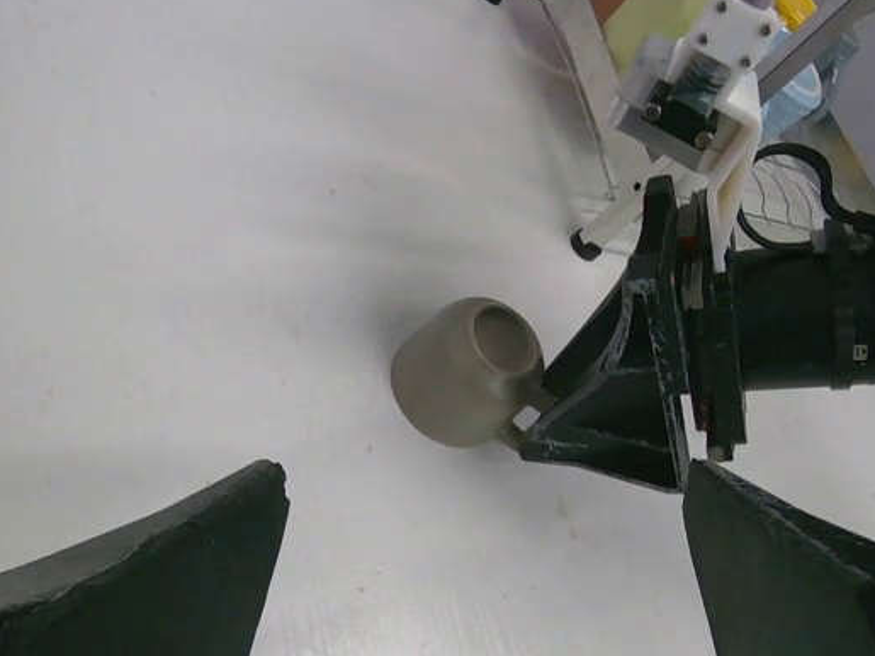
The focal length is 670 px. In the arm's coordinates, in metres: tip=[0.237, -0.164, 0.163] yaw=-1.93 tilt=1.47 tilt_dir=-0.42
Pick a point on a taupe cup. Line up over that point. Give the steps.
Taupe cup: at (469, 369)
Where the gripper would land: (276, 613)
Error right in the image ≈ 0.051 m
Error up in the image ≈ 0.105 m
Image right, in the arm's axes = (cos(yaw), sin(yaw)) = (cos(-1.93), sin(-1.93)) = (-0.352, -0.936)
Image up, in the arm's axes = (-sin(yaw), cos(yaw)) = (0.936, -0.352)
Move = error right × image right + error up × image up = 0.051 × (-0.352, -0.936) + 0.105 × (0.936, -0.352) = (0.080, -0.085) m
Target = tip + move = (0.237, -0.164) + (0.080, -0.085) = (0.317, -0.249) m
Length of the move = √(0.080² + (-0.085)²) = 0.117 m
Already lined up (within 0.02 m)? 0.117 ≥ 0.02, so no
